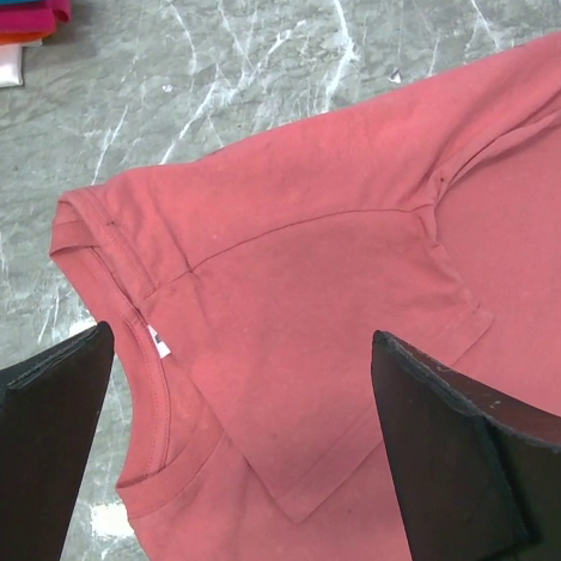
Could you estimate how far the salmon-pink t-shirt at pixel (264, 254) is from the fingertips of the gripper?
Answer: 18.8 centimeters.
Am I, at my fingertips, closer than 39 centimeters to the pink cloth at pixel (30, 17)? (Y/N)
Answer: Y
